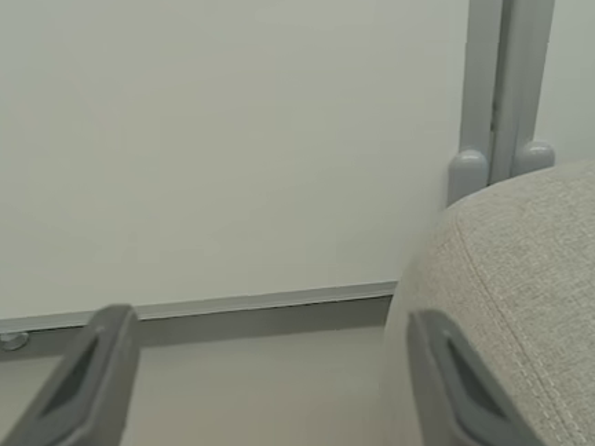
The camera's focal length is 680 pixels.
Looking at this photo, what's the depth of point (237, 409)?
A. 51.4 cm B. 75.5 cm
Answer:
B.
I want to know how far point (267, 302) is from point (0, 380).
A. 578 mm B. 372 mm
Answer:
B.
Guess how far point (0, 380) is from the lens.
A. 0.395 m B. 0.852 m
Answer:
B.
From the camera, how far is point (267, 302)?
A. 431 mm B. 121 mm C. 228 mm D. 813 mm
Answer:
D.
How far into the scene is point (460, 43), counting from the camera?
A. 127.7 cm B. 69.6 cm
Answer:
B.
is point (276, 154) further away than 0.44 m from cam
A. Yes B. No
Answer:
A.
